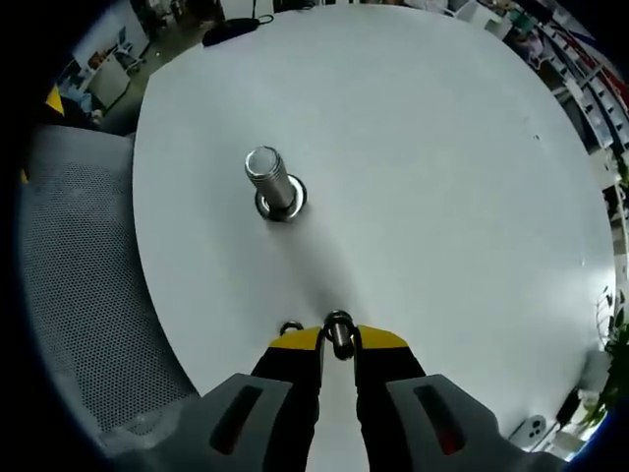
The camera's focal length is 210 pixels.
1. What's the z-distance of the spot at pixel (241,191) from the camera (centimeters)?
Its depth is about 15.7 centimeters.
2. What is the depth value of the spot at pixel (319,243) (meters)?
It's about 0.152 meters away.
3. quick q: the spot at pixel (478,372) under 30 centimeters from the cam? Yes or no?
Yes.
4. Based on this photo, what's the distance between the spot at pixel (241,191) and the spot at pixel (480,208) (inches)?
I get 8.6 inches.
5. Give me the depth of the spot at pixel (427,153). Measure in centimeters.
It's about 16.9 centimeters away.
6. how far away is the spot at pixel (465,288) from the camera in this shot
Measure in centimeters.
The camera is 14.9 centimeters from the spot at pixel (465,288).
